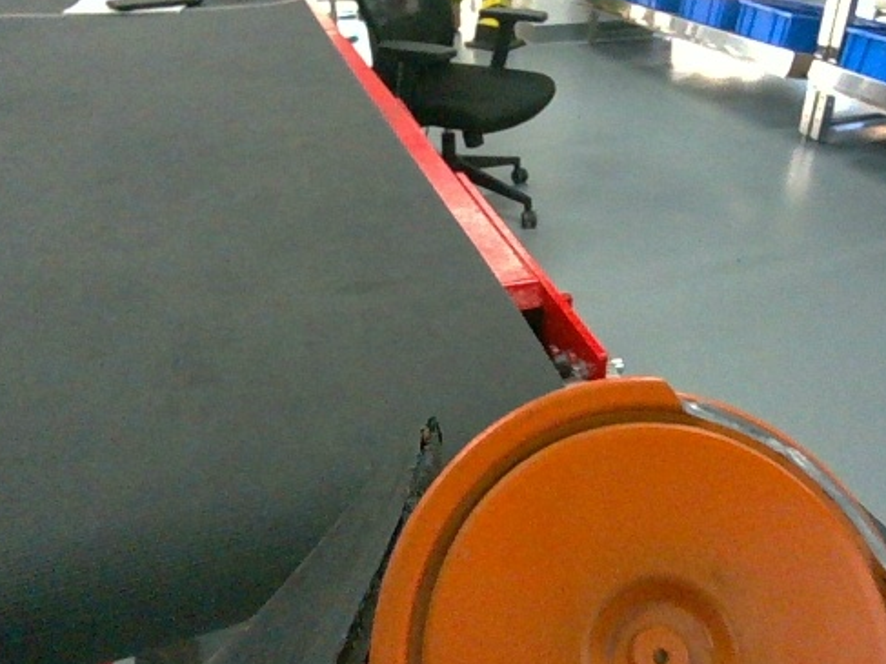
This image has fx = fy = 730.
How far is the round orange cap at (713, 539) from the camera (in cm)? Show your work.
Actual size: about 4.4 cm
Edges: (399, 539), (883, 539)
Size in the image = 883 - 399 = 484 px
Depth = focal length * actual size / size in the image = 730 * 4.4 / 484 = 6.6 cm
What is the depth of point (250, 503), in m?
0.387
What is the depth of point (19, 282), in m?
0.547
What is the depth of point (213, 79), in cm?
103.2
